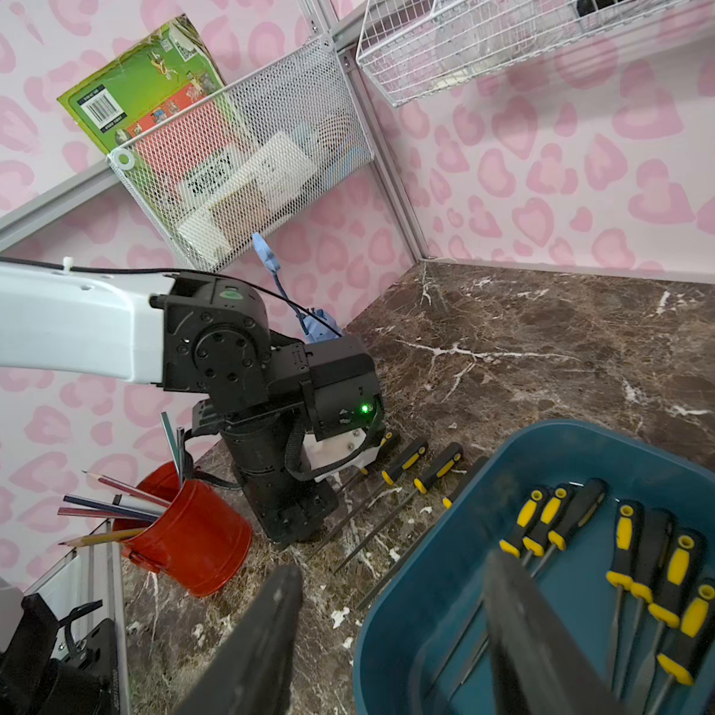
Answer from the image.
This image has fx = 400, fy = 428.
If the end effector travels 100 mm straight along where it's pointed, does it stop short of the teal storage box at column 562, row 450? Yes or no? Answer: yes
In which direction and by how much should the end effector translate sideways to align with the black-and-yellow handle at column 681, row 659 in millimetres? Reply in plain English. Answer: The off-center distance of the black-and-yellow handle at column 681, row 659 from the gripper centerline is 170 mm to the right.
Along the tool's pointing axis, how far past the tip is the red cup in millimetres? Reply in plain English. Answer: The red cup lies ahead of the gripper tips, along the gripper axis, by 236 mm.
Tell me which way, left or right, the TCP should go for the red cup. Reply in plain English. Answer: To bring the tool in line with the red cup, nudge it left.
Work out how far left or right the teal storage box is from the claw. (in millimetres) Reply in plain English. Answer: In the left-right direction, the teal storage box is displaced from the claw by 146 mm to the right.
After going 30 mm forward, am I still short of the black-and-yellow handle at column 681, row 659? Yes or no? Answer: yes
